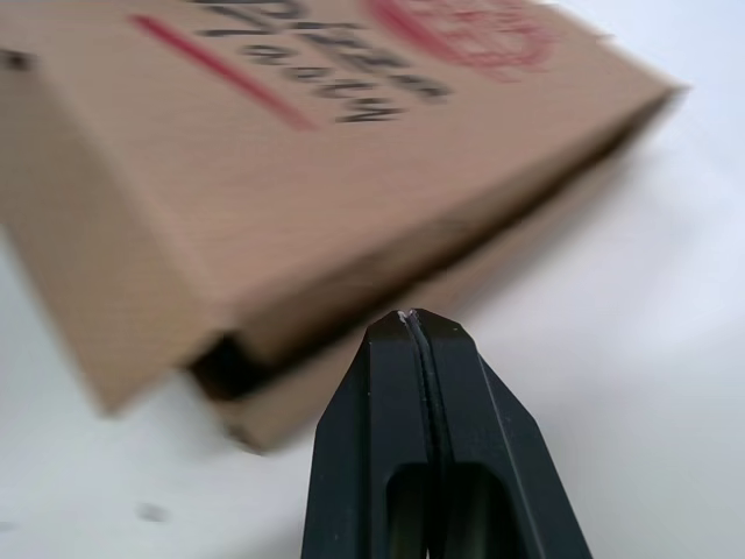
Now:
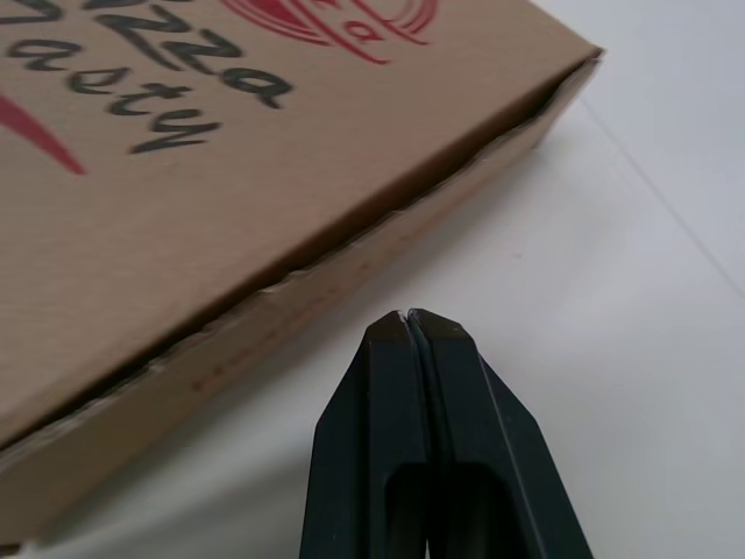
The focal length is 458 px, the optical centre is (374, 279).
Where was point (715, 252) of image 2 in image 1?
out of view
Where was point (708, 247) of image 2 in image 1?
out of view
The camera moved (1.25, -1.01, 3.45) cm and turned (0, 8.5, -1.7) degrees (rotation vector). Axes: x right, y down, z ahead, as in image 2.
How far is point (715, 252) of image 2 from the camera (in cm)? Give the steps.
In image 1: out of view, so can't triangulate
Depth by eye ≈ 17.3 cm
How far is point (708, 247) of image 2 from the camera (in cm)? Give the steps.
In image 1: out of view, so can't triangulate
Depth by eye ≈ 17.3 cm
